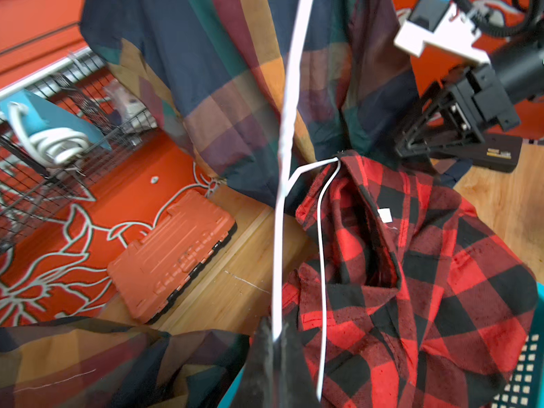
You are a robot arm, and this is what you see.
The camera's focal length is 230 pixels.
### Estimate depth: the surface at x=55, y=279.
About 50.2cm.

### Estimate how far the surface at x=253, y=378 lies from the surface at x=511, y=122 in the physical scene.
About 28.9cm.

### Which object lies further away from the lens, the surface at x=253, y=378 or the surface at x=128, y=31?
The surface at x=128, y=31.

### Estimate the camera's range to the surface at x=459, y=240.
About 28.8cm.

